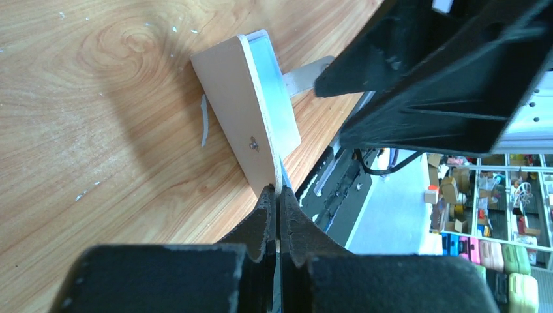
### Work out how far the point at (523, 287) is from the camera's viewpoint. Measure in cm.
309.8

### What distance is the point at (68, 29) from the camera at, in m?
0.124

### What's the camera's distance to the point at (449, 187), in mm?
4214

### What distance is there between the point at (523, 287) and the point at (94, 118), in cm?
431.6

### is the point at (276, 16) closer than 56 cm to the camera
Yes

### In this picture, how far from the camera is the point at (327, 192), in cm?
32.4

